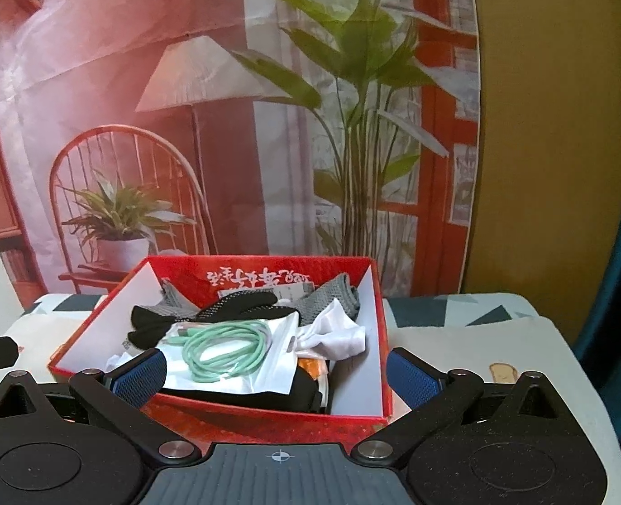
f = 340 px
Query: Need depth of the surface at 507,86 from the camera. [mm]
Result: 450 mm
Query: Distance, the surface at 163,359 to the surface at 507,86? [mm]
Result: 606 mm
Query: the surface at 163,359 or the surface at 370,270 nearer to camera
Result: the surface at 163,359
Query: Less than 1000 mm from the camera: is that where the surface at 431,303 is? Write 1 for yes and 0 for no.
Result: 1
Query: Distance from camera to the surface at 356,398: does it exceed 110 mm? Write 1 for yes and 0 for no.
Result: 1
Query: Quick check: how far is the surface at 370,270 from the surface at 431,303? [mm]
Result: 210 mm
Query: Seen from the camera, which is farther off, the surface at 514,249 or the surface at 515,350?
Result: the surface at 514,249
